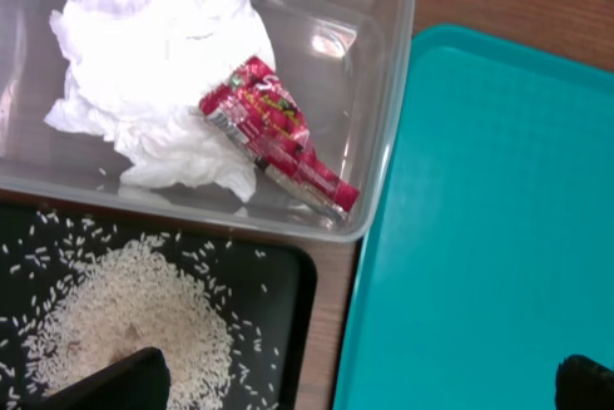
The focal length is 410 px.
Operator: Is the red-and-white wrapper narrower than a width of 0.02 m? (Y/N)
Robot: N.
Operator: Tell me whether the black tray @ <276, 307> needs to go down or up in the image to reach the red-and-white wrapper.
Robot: Up.
